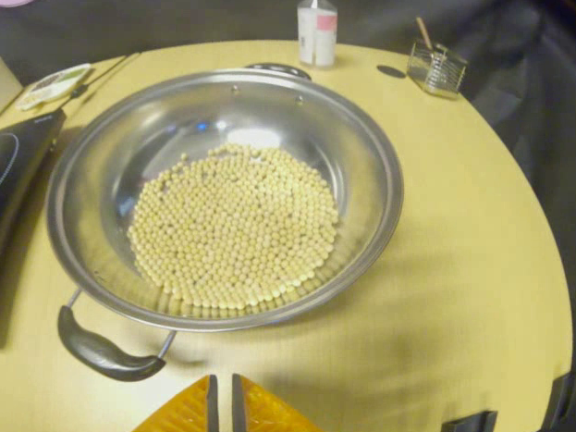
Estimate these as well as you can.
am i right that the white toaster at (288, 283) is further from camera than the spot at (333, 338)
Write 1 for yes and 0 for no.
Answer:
No white toaster in view, so I can't say.
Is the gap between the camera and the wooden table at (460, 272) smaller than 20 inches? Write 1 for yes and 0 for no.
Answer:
1
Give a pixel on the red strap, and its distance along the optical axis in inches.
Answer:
I can't see the red strap here.
